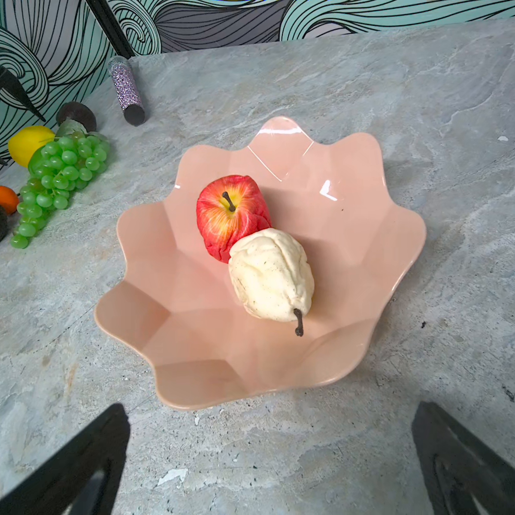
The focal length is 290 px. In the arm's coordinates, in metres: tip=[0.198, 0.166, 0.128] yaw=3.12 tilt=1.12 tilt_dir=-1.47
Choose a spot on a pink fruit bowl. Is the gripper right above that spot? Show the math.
Pink fruit bowl: pixel (219, 356)
Spot straight below the gripper: (313, 451)
Gap right in the image: about -0.060 m
Gap up in the image: about 0.055 m
Image right, in the arm's axes = (cos(yaw), sin(yaw)) = (cos(3.12), sin(3.12)) = (-1.000, 0.022)
Image up, in the arm's axes = (-sin(yaw), cos(yaw)) = (-0.022, -1.000)
Move = gap right * image right + gap up * image up = -0.060 * (-1.000, 0.022) + 0.055 * (-0.022, -1.000) = (0.059, -0.056) m
New position = tip + move = (0.198, 0.166) + (0.059, -0.056) = (0.257, 0.110) m
Length of the move = sqrt(0.059^2 + (-0.056)^2) = 0.081 m
Lined up (within 0.02 m)? 0.081 >= 0.02, so no
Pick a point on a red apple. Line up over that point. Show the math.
Red apple: pixel (231, 206)
Spot straight below the gripper: (313, 451)
Gap right in the image: about -0.044 m
Gap up in the image: about 0.155 m
Image right, in the arm's axes = (cos(yaw), sin(yaw)) = (cos(3.12), sin(3.12)) = (-1.000, 0.022)
Image up, in the arm's axes = (-sin(yaw), cos(yaw)) = (-0.022, -1.000)
Move = gap right * image right + gap up * image up = -0.044 * (-1.000, 0.022) + 0.155 * (-0.022, -1.000) = (0.041, -0.156) m
New position = tip + move = (0.198, 0.166) + (0.041, -0.156) = (0.239, 0.010) m
Length of the move = sqrt(0.041^2 + (-0.156)^2) = 0.161 m
Lined up to begin with (within 0.02 m)? 0.161 >= 0.02, so no
